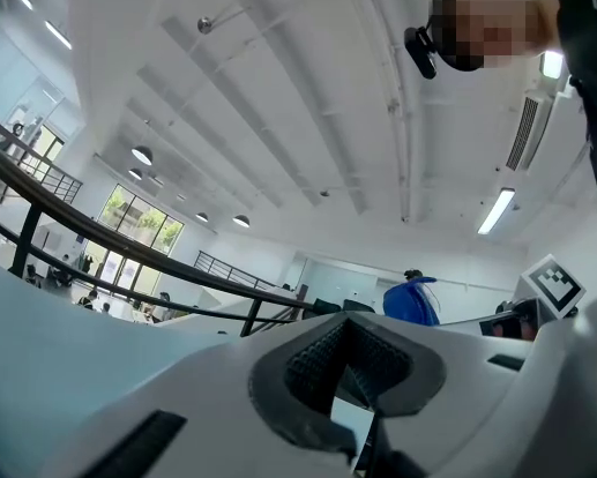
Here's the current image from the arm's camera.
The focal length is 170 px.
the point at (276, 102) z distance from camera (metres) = 2.50
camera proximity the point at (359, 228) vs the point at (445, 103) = point at (445, 103)
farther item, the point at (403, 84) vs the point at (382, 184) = point at (382, 184)
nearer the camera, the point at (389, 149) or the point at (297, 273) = point at (389, 149)
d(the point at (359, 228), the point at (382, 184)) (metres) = 1.63
